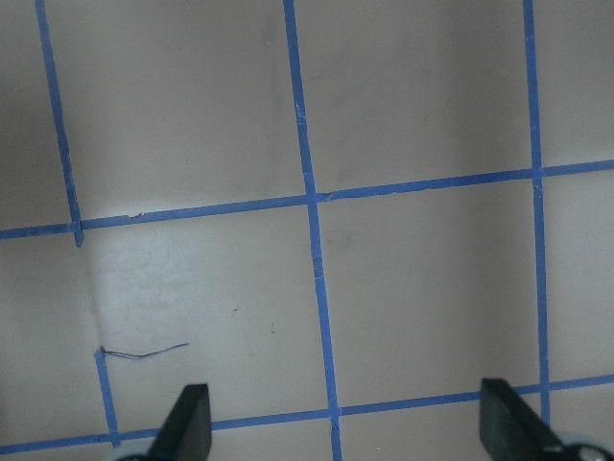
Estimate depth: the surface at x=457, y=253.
47.9cm
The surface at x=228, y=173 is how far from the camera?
46.3cm
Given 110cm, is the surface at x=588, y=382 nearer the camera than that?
yes
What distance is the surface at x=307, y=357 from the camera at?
49.2cm
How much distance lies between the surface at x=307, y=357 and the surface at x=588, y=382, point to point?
32.0cm
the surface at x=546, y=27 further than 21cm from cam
yes
